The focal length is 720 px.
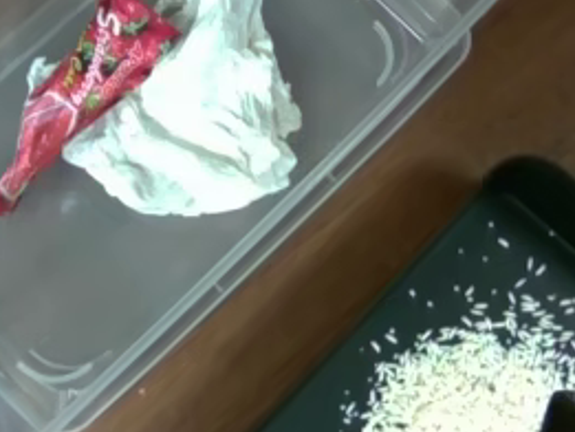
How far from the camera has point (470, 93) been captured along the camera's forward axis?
0.42m

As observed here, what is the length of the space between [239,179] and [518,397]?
0.18 m

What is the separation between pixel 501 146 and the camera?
1.362 ft

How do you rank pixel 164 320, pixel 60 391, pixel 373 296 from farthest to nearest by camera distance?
pixel 373 296 → pixel 60 391 → pixel 164 320

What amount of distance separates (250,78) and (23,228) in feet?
0.49

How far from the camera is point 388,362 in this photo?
384 millimetres

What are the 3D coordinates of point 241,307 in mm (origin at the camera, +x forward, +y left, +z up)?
(386, 26, -48)

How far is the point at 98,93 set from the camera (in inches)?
14.40

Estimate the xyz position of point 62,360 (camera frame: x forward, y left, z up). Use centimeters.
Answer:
(36.9, 11.8, -7.6)

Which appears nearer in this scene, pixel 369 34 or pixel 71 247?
pixel 71 247

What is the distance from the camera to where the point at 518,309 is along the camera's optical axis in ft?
1.30

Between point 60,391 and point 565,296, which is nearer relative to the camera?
point 60,391

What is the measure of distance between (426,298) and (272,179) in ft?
0.34

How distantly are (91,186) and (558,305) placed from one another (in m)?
0.26

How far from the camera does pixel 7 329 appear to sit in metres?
0.37

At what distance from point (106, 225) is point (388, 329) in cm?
15.9

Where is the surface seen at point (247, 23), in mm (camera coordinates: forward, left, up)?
(375, 22, 103)

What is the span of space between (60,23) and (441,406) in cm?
29.6

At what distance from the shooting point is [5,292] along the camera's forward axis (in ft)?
1.23

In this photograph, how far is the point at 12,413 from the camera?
0.35 m

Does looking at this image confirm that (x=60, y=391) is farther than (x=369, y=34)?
No

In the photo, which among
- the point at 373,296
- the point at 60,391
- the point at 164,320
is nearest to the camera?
the point at 164,320

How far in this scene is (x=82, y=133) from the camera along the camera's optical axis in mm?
369
